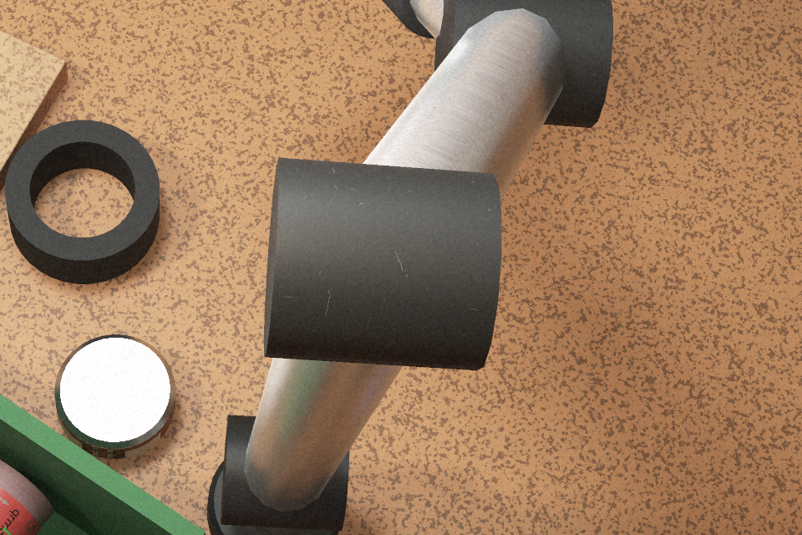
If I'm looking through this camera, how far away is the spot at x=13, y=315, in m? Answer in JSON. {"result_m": 1.37}
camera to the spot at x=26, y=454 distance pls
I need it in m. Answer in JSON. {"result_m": 1.21}
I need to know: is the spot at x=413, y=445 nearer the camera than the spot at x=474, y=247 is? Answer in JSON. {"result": false}
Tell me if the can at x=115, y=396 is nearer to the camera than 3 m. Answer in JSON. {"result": true}
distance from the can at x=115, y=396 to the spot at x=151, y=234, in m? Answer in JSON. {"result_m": 0.13}
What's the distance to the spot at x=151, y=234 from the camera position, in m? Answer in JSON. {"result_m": 1.38}
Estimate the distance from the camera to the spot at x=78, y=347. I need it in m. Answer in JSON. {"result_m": 1.34}
